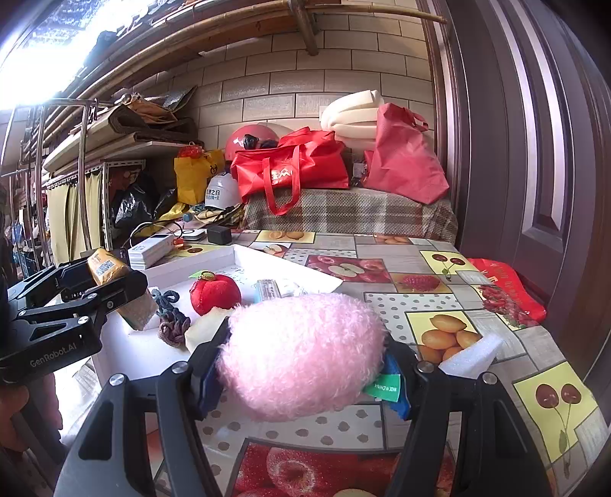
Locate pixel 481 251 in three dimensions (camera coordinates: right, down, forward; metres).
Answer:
(0.636, -0.028, 0.661)

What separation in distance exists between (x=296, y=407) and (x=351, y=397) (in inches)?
0.81

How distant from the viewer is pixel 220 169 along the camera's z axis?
99.4cm

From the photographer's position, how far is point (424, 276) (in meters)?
0.412

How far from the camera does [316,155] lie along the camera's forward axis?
2.342ft

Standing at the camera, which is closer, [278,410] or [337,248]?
[278,410]

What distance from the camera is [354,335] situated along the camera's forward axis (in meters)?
0.084

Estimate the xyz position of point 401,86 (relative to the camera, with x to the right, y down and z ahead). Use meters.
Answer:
(0.477, -0.827, 0.834)

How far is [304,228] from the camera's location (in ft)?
2.633

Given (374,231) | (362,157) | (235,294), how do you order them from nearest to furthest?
(235,294)
(374,231)
(362,157)

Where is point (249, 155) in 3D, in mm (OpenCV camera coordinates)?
(-192, -377, 784)

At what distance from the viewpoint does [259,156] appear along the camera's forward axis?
2.554ft

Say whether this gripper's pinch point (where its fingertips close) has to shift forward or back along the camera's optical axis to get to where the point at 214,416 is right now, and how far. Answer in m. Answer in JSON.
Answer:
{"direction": "forward", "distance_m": 0.027}

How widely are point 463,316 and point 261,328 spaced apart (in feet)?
1.053

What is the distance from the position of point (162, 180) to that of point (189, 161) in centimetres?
42.2

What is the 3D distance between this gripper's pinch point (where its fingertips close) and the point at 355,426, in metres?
0.109

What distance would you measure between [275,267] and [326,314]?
0.299 meters

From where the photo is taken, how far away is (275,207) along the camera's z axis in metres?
0.777

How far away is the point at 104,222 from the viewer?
83.7 centimetres

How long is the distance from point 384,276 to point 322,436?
324mm

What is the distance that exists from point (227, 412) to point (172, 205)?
3.385ft

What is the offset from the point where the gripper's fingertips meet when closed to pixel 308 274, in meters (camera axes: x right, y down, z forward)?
(0.007, -0.015, 0.213)

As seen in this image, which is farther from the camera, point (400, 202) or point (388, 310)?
point (400, 202)

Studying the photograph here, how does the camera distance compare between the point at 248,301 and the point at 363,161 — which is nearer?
the point at 248,301

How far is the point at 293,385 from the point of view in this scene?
0.241 ft

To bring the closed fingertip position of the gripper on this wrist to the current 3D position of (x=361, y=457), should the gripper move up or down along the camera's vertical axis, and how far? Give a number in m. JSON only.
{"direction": "down", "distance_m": 0.109}

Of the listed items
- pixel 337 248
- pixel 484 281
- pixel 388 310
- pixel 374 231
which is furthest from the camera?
pixel 374 231
